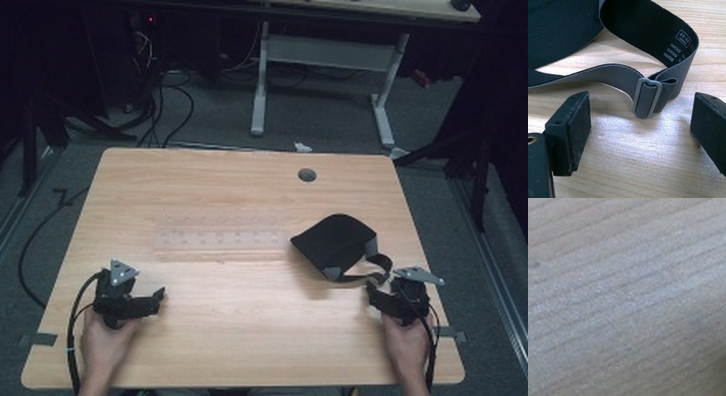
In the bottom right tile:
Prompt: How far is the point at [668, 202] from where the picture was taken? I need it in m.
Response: Around 0.128 m

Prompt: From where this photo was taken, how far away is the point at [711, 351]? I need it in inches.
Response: Around 4.3 in

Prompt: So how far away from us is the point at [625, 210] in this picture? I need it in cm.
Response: Around 12.4 cm

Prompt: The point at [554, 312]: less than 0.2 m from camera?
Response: Yes

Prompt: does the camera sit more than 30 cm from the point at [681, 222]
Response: No

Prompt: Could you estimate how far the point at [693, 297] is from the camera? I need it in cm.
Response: Around 11.6 cm

